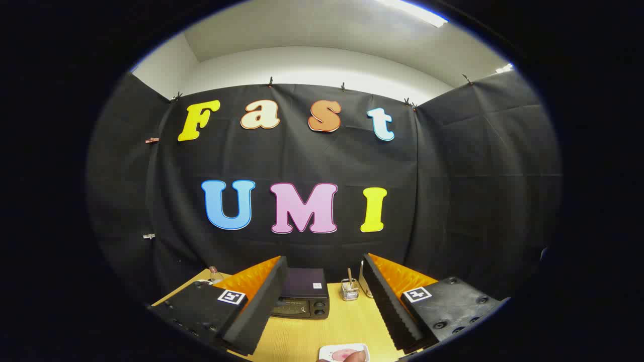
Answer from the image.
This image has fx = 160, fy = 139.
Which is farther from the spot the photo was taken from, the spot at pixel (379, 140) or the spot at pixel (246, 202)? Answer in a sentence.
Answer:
Of the pair the spot at pixel (379, 140) and the spot at pixel (246, 202), the one farther out is the spot at pixel (379, 140).
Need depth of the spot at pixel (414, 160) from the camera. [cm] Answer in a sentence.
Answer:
From the lens, the spot at pixel (414, 160) is about 100.3 cm away.
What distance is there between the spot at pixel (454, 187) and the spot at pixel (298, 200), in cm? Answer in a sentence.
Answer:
The estimated distance from the spot at pixel (298, 200) to the spot at pixel (454, 187) is 99.1 cm.
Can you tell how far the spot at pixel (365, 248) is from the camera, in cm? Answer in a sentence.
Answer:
From the lens, the spot at pixel (365, 248) is about 88.2 cm away.
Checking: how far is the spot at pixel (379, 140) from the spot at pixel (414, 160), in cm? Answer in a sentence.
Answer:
In the real scene, the spot at pixel (379, 140) and the spot at pixel (414, 160) are separated by 31.8 cm, point to point.
